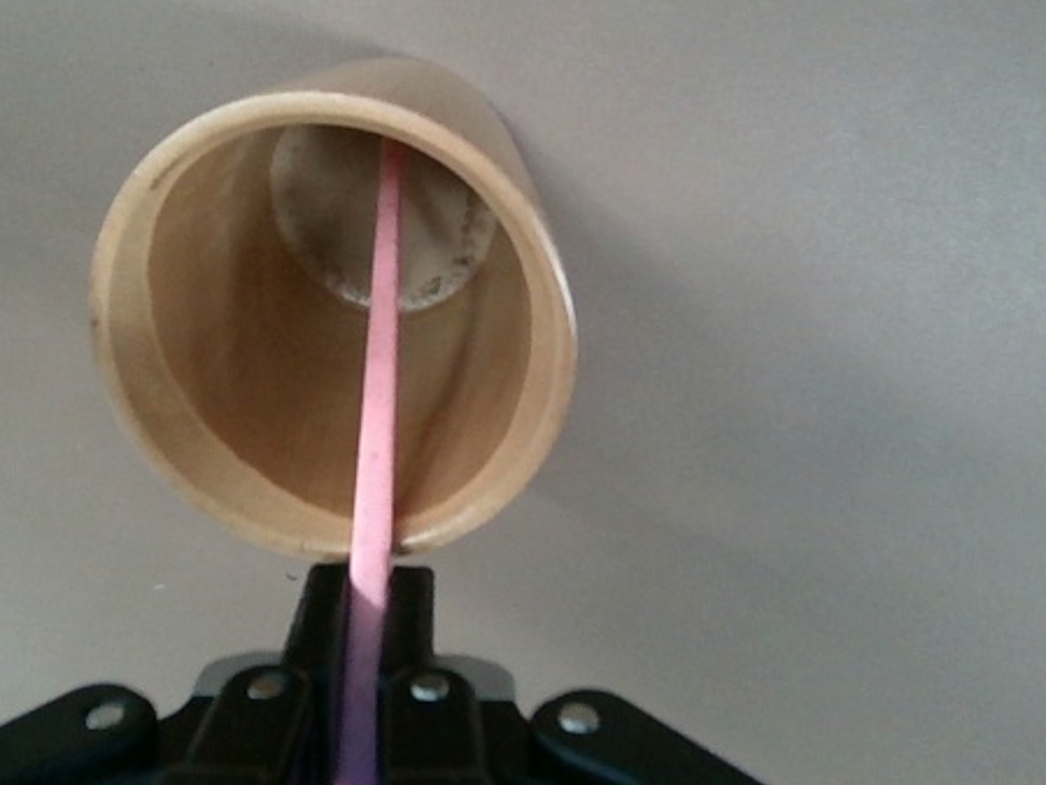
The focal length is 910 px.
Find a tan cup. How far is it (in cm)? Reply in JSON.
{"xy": [234, 243], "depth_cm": 21.4}
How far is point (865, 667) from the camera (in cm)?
31.4
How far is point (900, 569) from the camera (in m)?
0.30
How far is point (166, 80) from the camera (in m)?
0.26
